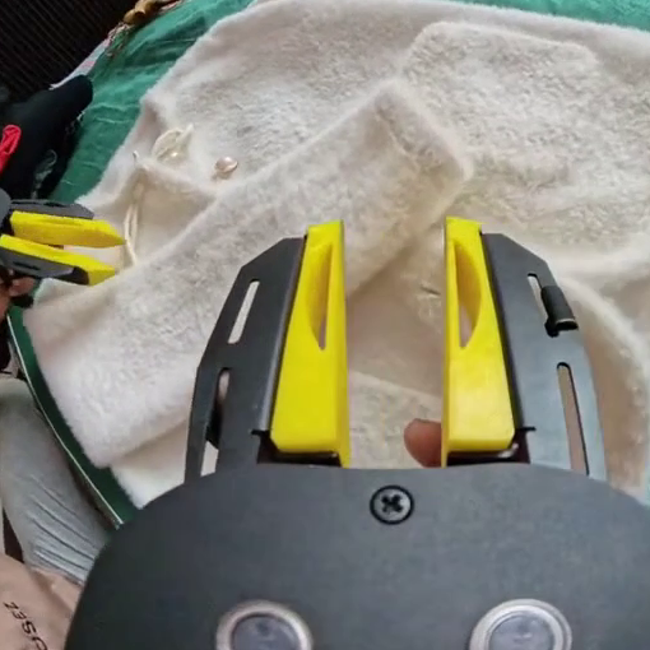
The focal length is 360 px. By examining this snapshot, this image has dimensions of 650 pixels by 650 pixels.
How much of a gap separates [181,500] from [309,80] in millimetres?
341

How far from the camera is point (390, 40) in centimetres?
24.2

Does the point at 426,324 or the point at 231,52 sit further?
the point at 231,52

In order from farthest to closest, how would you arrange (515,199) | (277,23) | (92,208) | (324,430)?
(92,208)
(277,23)
(515,199)
(324,430)

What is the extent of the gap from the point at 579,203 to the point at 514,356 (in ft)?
0.51

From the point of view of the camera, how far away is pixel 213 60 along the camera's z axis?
350 millimetres

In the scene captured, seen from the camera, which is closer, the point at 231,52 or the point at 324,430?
the point at 324,430

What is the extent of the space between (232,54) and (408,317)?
37.1 cm

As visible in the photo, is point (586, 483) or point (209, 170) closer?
point (586, 483)

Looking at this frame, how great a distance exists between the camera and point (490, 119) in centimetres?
19.3

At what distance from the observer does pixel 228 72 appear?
13.34 inches

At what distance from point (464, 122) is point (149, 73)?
2.062 ft

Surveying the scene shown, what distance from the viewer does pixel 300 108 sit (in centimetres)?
28.4

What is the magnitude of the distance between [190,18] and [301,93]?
1.481ft

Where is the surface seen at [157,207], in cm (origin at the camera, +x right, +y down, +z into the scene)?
(-17.8, -11.0, 34.3)

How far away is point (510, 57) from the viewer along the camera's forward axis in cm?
19.1

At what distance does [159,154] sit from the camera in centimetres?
34.4

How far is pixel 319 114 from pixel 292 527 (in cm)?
30.7

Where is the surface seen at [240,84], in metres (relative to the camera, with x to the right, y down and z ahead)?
(-0.105, -0.251, 0.330)

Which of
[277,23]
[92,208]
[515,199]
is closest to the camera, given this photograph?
[515,199]

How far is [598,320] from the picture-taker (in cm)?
12.3

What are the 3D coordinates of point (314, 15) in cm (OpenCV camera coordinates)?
(-2.7, -30.3, 27.2)

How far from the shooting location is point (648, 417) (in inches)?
4.41
